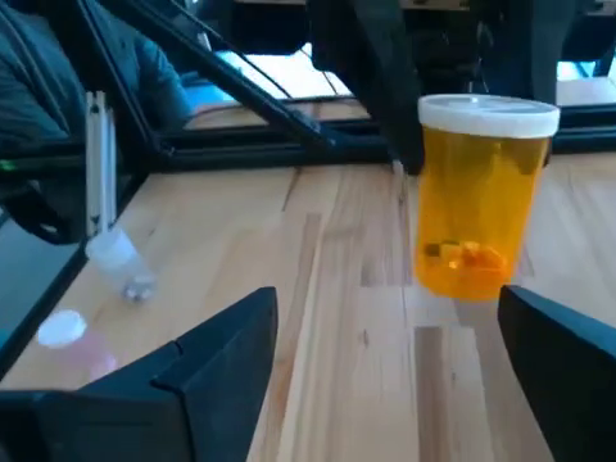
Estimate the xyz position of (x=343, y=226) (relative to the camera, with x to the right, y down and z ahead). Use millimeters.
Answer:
(36, -4, 406)

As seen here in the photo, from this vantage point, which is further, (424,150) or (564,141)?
(564,141)

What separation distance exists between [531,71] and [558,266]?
241 mm

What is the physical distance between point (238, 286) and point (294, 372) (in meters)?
0.103

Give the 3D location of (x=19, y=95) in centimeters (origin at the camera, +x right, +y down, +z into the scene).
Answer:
(-49.2, -23.3, 76.8)

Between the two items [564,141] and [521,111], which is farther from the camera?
[564,141]

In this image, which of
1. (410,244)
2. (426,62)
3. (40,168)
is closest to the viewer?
(426,62)

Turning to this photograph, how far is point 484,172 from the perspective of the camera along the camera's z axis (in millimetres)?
125

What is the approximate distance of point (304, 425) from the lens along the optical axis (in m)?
0.272

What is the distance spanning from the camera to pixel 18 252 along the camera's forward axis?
1667 mm

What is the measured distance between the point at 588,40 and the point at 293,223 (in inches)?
11.66

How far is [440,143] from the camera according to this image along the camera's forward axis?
0.128 meters

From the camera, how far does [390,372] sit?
28.7 cm

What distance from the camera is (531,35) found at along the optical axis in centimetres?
13.9

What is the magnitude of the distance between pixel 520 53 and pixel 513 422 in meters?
0.218

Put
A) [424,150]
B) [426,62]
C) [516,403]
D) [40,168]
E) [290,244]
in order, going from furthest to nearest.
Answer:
[40,168] > [290,244] > [516,403] > [426,62] > [424,150]

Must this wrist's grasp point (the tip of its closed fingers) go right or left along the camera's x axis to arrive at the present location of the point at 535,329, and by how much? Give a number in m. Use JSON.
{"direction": "right", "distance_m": 0.025}

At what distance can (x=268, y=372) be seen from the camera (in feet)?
0.327

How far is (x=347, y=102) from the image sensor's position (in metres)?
0.600

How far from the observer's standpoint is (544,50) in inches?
5.52

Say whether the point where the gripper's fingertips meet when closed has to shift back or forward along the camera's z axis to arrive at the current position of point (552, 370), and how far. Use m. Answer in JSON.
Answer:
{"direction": "back", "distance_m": 0.030}

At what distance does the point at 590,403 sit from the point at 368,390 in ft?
0.749

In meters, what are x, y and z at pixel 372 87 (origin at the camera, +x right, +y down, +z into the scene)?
(0.023, -0.051, 0.146)

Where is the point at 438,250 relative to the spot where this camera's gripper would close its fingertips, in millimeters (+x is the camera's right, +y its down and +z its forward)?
(23, -11, 36)

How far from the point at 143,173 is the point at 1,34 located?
1.529ft

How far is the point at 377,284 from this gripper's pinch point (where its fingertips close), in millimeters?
243

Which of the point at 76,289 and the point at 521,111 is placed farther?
the point at 76,289
